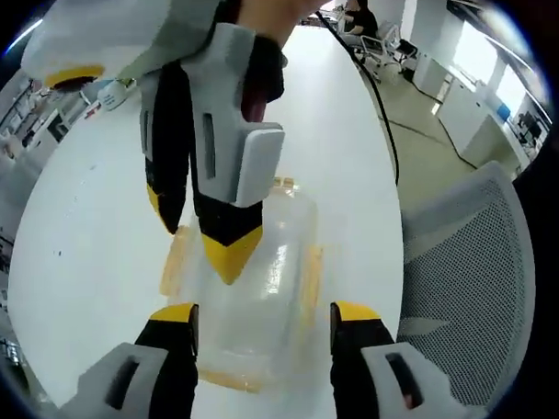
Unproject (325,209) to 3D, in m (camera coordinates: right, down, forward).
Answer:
(0.059, 0.000, 0.249)

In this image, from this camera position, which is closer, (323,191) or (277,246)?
(277,246)

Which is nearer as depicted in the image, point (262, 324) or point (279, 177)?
point (262, 324)

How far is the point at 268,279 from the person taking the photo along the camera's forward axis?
0.206m

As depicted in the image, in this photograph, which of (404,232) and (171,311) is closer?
(171,311)

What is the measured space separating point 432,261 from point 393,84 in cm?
299.5

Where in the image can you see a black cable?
[376, 91]

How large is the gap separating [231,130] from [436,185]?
5.764 feet

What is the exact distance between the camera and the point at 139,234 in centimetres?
22.8

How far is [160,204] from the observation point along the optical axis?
120 millimetres

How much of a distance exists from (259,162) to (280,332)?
18.2 cm

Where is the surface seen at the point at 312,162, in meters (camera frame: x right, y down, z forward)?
(0.050, -0.072, 0.288)

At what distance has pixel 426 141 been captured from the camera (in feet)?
4.784

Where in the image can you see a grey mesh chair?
(470, 287)

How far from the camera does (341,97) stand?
39.2 cm

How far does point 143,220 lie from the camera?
239 mm

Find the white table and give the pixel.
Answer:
[85, 257]

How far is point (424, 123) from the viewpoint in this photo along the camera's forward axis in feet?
5.265

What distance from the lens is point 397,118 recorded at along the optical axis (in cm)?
157.5

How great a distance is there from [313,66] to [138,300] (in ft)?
2.323

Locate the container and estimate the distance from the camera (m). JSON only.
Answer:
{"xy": [255, 277], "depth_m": 0.208}
